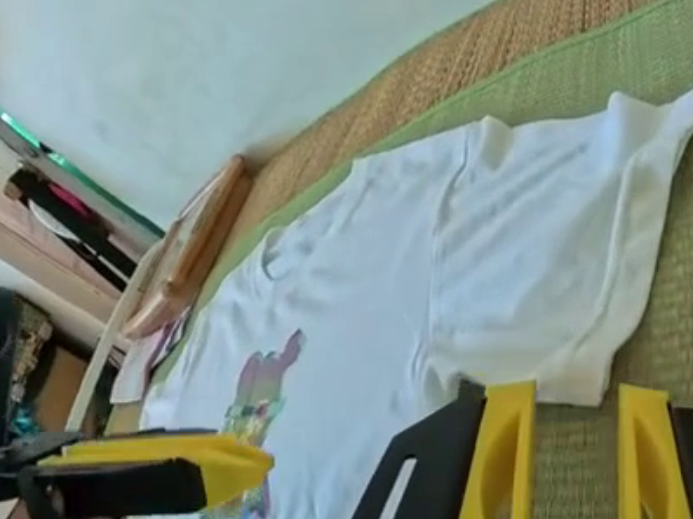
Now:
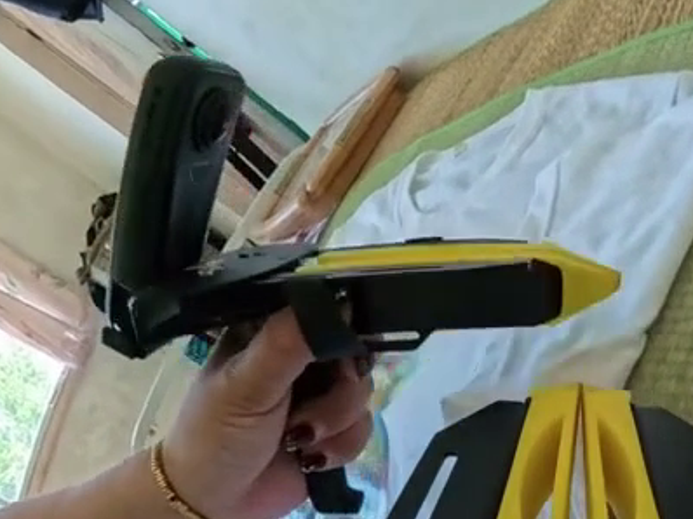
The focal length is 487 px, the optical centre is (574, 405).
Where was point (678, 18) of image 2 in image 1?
[473, 80]
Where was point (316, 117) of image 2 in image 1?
[169, 212]
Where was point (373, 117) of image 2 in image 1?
[224, 204]
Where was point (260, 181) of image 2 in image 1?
[122, 283]
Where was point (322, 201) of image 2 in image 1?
[184, 289]
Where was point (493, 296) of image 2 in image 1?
moved
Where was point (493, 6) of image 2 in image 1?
[324, 88]
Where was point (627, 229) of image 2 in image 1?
[434, 255]
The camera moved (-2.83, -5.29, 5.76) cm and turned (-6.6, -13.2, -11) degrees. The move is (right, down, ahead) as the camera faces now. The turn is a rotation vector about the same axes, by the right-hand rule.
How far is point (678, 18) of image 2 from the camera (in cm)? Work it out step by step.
Match in image 1: (473, 80)
Lens distortion: too large to triangulate
Estimated depth ≈ 35.3 cm
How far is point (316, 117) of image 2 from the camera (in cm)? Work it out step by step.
Match in image 1: (169, 212)
Lens distortion: too large to triangulate
Estimated depth ≈ 102.0 cm
